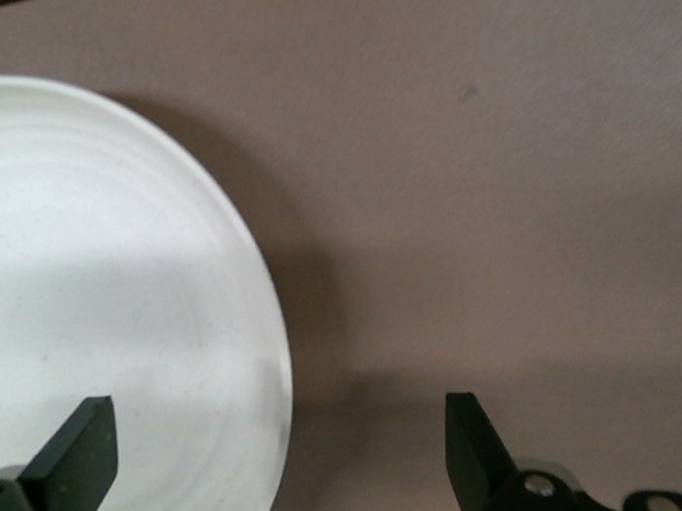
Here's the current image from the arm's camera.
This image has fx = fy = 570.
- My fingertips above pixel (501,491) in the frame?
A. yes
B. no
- A. yes
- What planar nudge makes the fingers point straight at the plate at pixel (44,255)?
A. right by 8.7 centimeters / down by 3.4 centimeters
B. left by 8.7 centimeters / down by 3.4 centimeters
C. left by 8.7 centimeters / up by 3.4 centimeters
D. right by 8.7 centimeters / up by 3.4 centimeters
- C. left by 8.7 centimeters / up by 3.4 centimeters
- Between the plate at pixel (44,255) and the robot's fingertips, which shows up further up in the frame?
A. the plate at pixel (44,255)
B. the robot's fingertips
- A. the plate at pixel (44,255)
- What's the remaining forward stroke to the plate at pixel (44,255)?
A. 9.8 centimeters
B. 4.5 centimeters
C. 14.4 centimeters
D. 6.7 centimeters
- B. 4.5 centimeters
